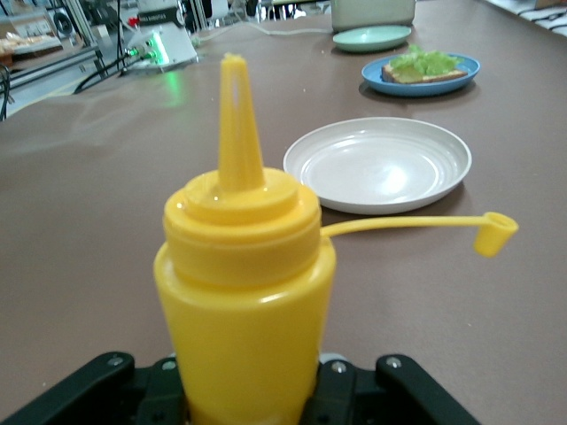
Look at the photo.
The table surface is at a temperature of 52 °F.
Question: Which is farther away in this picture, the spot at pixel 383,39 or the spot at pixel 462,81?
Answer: I'd go with the spot at pixel 383,39.

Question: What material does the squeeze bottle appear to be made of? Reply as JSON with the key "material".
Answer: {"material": "plastic"}

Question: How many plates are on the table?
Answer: Three plates

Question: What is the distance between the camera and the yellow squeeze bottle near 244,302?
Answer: 73 mm from the camera.

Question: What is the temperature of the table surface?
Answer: 52 °F

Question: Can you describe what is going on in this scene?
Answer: A black gripper is holding a yellow squeeze bottle upright over a brown-grey table, with its attached cap hanging open to the side. Behind it are some plates, one of which holds bread topped with lettuce. Some cables and equipment are visible in the background.

